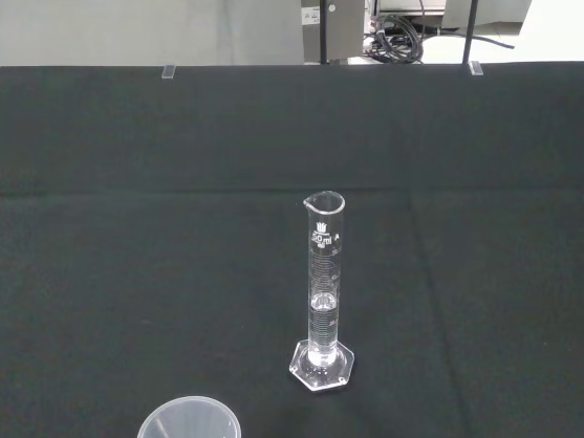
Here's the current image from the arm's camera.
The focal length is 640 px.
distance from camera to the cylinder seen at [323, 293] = 0.528 m
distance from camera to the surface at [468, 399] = 0.574 m
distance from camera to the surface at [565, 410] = 0.565 m
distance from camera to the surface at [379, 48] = 2.515 m
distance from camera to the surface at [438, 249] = 0.721 m
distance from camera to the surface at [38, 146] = 0.880 m
